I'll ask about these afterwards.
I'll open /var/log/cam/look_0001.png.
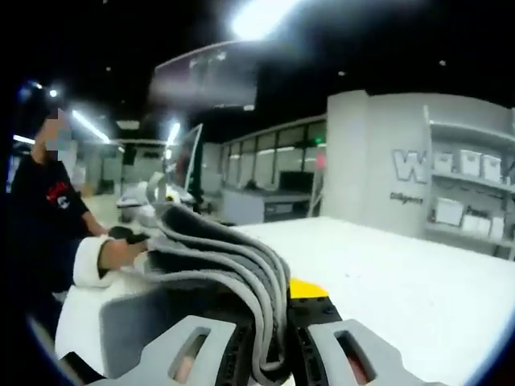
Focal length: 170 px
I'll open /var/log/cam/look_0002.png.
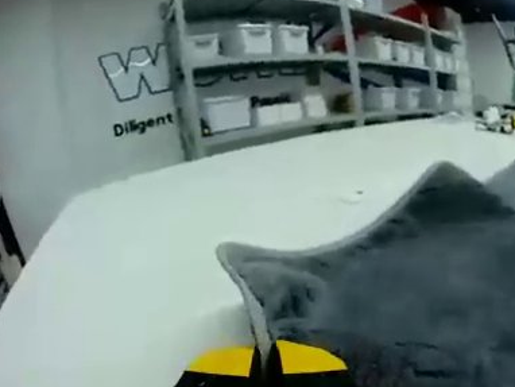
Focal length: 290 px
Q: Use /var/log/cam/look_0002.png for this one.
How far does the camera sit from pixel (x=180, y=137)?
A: The camera is separated from pixel (x=180, y=137) by 2.43 m.
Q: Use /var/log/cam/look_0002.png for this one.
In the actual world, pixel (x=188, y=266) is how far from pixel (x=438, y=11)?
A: The segment joining pixel (x=188, y=266) and pixel (x=438, y=11) has a length of 5.72 m.
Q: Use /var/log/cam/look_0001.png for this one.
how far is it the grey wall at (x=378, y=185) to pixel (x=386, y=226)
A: In the real scene, the grey wall at (x=378, y=185) and pixel (x=386, y=226) are separated by 0.62 m, point to point.
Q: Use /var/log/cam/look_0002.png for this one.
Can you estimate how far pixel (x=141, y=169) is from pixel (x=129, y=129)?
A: Pixel (x=129, y=129) and pixel (x=141, y=169) are 0.37 m apart.
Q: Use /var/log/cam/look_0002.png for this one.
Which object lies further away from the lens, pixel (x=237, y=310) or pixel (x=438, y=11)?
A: Of pixel (x=237, y=310) and pixel (x=438, y=11), the more remote from the camera is pixel (x=438, y=11).
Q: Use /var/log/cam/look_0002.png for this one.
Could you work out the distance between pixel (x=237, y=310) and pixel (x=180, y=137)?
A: The real-world distance between pixel (x=237, y=310) and pixel (x=180, y=137) is approximately 2.40 m.
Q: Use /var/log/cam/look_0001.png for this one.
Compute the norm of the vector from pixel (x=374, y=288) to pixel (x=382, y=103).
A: The distance from pixel (x=374, y=288) to pixel (x=382, y=103) is 2.84 m.
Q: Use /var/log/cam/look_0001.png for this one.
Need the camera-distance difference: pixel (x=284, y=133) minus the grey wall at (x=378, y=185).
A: Taking the grey wall at (x=378, y=185) as the reference, pixel (x=284, y=133) is farther away by 2.06 m.
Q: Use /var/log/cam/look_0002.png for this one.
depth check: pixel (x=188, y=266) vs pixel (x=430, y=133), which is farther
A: Between pixel (x=188, y=266) and pixel (x=430, y=133), the one lying at greater depth is pixel (x=430, y=133).
